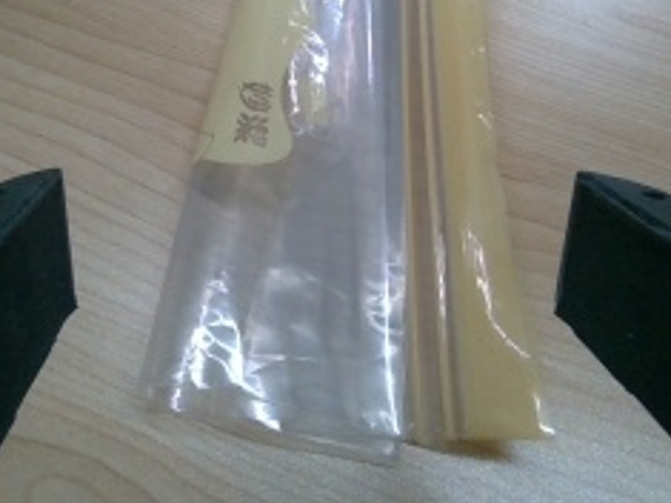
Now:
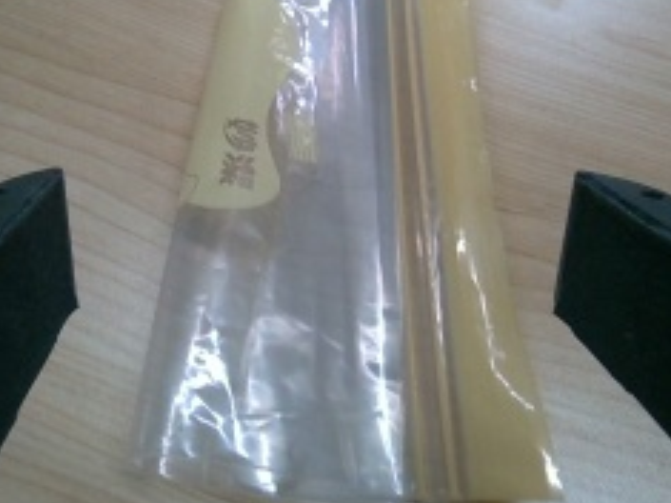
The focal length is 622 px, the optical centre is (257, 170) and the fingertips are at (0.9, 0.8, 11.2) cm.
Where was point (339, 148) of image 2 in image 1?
[350, 114]
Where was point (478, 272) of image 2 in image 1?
[480, 233]
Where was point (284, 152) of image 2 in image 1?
[296, 115]
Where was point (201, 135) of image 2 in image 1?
[217, 98]
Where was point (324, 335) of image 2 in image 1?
[330, 287]
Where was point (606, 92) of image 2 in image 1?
[614, 69]
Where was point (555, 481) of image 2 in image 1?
[545, 424]
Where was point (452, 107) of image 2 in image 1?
[461, 80]
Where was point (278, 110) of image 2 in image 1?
[292, 75]
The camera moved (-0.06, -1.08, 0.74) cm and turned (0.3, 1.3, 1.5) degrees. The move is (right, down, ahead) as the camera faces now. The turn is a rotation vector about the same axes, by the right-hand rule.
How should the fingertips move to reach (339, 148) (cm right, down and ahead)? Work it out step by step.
Match in image 1: (350, 114)
Lens distortion: small
Without the rotation = (350, 114) rotated by (-0.3, -1.3, -1.5) degrees = (334, 115)
Shift in y = 115 − 148 = -33 px
Pixels from centre = 115 − 170 = -55 px
Depth = (focal length × move down − pixels from centre × move ahead) / shift = (622 × (-1.08) − (-55) × 0.74) / (-33) = (-671.76 − (-40.7)) / (-33) = -631.06 / (-33) = 19.1 cm
Right of the camera = (x − centre x) × depth / focal length = (339 − 257) × 19.1 / 622 = 2.5 cm
Down from the camera = (y − centre y) × depth / focal length = (148 − 170) × 19.1 / 622 = -0.7 cm
From the fingertips = (right, down, depth) − fingertips = (2.5, -0.7, 19.1) − (0.9, 0.8, 11.2) = (1.6, -1.5, 7.9) cm
Between the fingers? no
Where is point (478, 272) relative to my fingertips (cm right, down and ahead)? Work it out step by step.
Match in image 1: (480, 233)
Lens distortion: small
Without the rotation = (480, 233) rotated by (-0.3, -1.3, -1.5) degrees = (466, 230)
Shift in y = 230 − 272 = -42 px
Pixels from centre = 230 − 170 = 60 px
Depth = (focal length × move down − pixels from centre × move ahead) / shift = (622 × (-1.08) − 60 × 0.74) / (-42) = (-671.76 − 44.4) / (-42) = -716.16 / (-42) = 17.1 cm
Right of the camera = (x − centre x) × depth / focal length = (478 − 257) × 17.1 / 622 = 6.1 cm
Down from the camera = (y − centre y) × depth / focal length = (272 − 170) × 17.1 / 622 = 2.8 cm
From the fingertips = (right, down, depth) − fingertips = (6.1, 2.8, 17.1) − (0.9, 0.8, 11.2) = (5.2, 2.0, 5.9) cm
Between the fingers? no
